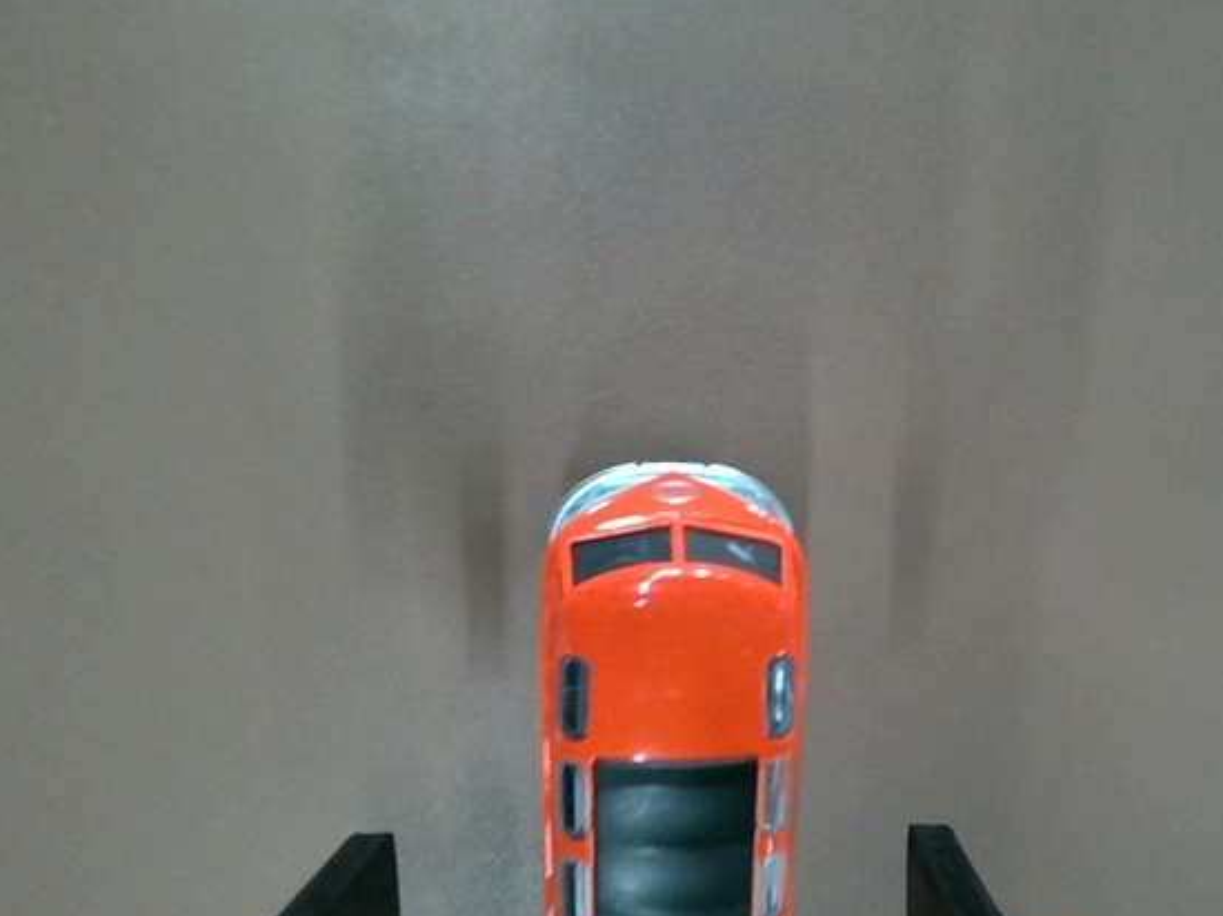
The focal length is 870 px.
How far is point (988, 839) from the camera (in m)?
0.201
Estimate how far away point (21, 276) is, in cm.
16.0
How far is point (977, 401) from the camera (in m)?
0.181
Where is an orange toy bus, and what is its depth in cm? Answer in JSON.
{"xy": [672, 576], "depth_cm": 13.5}
